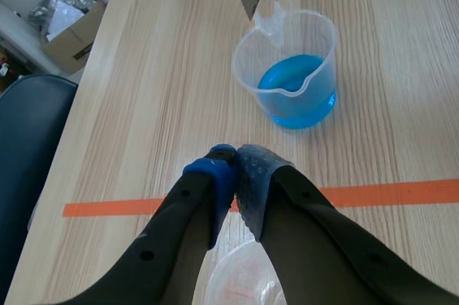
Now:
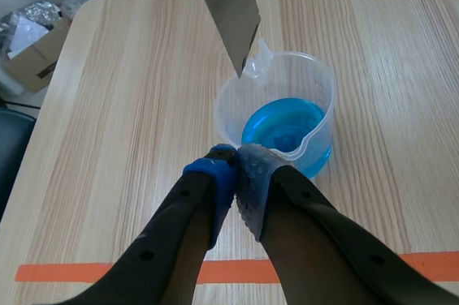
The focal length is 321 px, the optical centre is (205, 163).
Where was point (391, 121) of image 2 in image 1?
[392, 75]
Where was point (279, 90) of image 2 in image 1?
[291, 47]
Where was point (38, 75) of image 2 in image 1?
[74, 56]
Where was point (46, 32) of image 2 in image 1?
[82, 15]
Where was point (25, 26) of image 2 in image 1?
[63, 9]
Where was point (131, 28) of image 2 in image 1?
[162, 2]
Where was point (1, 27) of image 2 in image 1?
[40, 11]
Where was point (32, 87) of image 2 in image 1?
[68, 69]
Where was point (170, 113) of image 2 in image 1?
[196, 75]
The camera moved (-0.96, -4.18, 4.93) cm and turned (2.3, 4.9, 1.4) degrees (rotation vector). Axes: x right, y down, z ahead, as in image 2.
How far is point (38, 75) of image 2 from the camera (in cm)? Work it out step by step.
In image 1: (74, 56)
Lens distortion: small
With the camera's turn undone = (74, 56) rotated by (-2.3, -4.9, -1.4) degrees = (40, 70)
Shift in y = 70 - 75 = -5 px, too small to triangulate
Depth by eye ~ 202.6 cm
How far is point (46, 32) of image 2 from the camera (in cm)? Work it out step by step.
In image 1: (82, 15)
Lens distortion: small
With the camera's turn undone = (82, 15) rotated by (-2.3, -4.9, -1.4) degrees = (48, 29)
Shift in y = 29 - 32 = -3 px, too small to triangulate
Depth by eye ~ 191.3 cm
